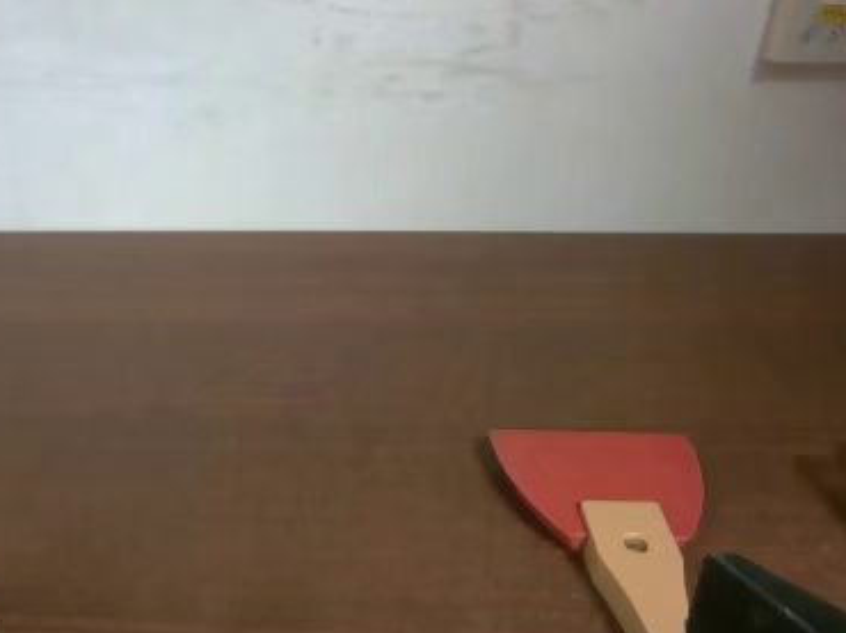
the wooden handle depth from viewpoint (cm) = 29.8
the wooden handle offset from gripper (L/R) (cm; use signs: + is left) = -12.2
